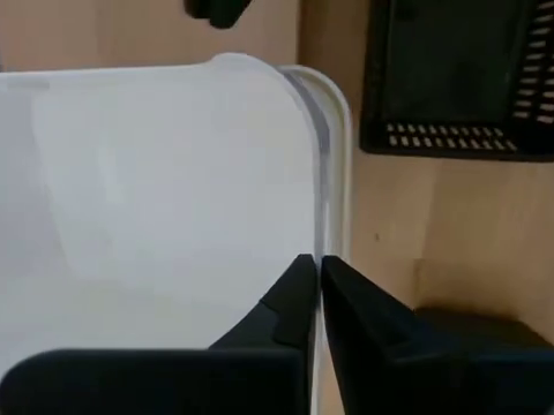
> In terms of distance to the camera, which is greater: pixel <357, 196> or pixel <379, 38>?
Pixel <357, 196>
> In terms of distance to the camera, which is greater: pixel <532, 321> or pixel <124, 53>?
Pixel <532, 321>
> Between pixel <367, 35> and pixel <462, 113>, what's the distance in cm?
8 cm
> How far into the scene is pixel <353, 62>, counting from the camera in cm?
25 cm
